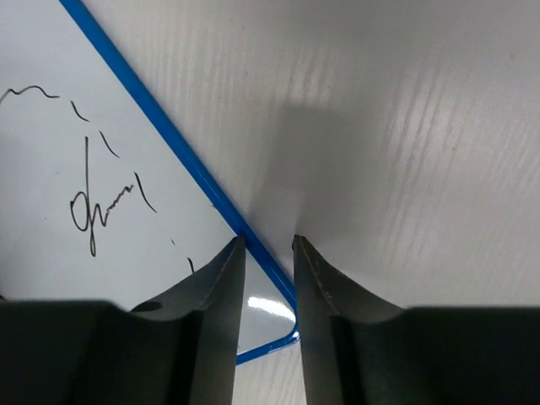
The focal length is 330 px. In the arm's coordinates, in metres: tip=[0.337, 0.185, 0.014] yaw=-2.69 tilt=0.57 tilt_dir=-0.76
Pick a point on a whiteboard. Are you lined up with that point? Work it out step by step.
Whiteboard: pixel (107, 219)
Spot straight below the gripper: (268, 243)
Offset right in the image ≈ -0.084 m
Offset up in the image ≈ 0.005 m
Image right, in the arm's axes = (cos(yaw), sin(yaw)) = (cos(-2.69), sin(-2.69)) = (-0.900, -0.436)
Image up, in the arm's axes = (-sin(yaw), cos(yaw)) = (0.436, -0.900)
Move = offset right × image right + offset up × image up = -0.084 × (-0.900, -0.436) + 0.005 × (0.436, -0.900) = (0.078, 0.032) m
Target = tip + move = (0.337, 0.185) + (0.078, 0.032) = (0.415, 0.217) m
Length of the move = √(0.078² + 0.032²) = 0.084 m
Lined up (within 0.02 m)? 0.084 ≥ 0.02, so no
